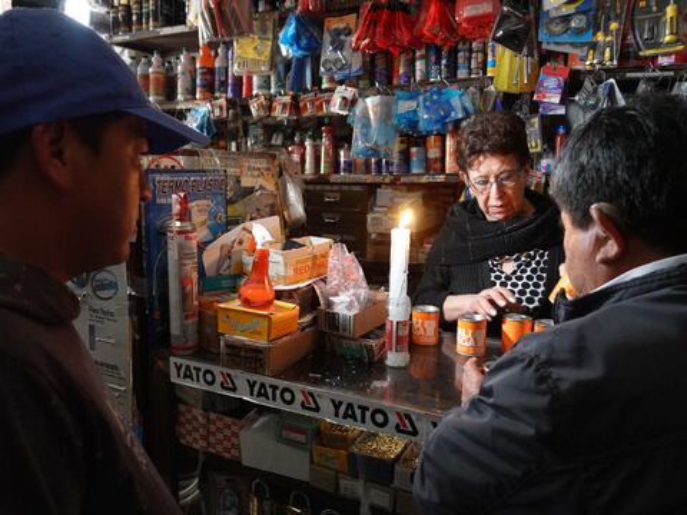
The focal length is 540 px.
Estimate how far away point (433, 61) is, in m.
3.500
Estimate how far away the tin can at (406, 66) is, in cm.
358.2
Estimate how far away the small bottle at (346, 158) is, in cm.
385.4
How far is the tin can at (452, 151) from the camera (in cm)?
343.4
